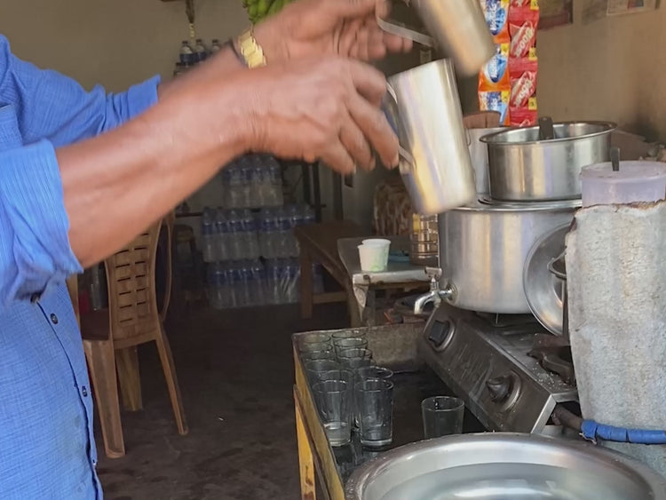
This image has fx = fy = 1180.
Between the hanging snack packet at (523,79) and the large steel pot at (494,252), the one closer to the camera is the large steel pot.
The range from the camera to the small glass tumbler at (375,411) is 1.80 m.
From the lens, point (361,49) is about 1.63 m away.
